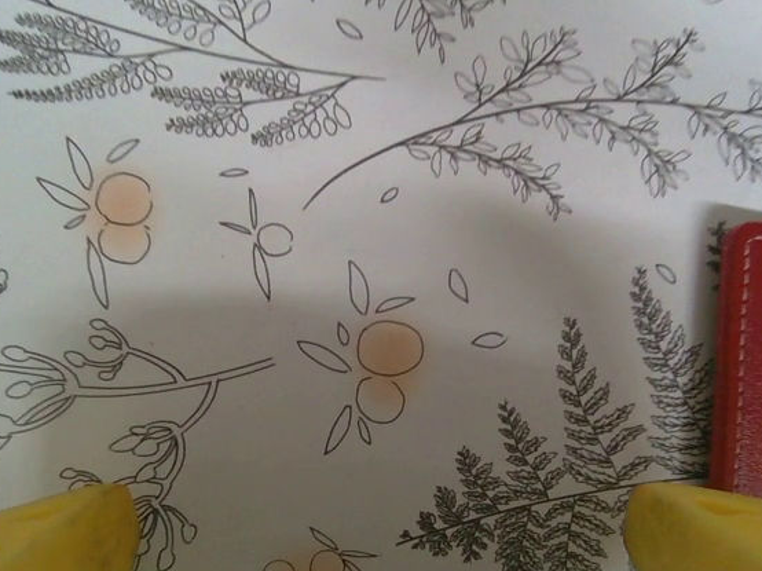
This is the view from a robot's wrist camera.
planar fingertip move to the red card holder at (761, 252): right 7 cm; up 4 cm
TCP to the red card holder along tool axis: 3 cm
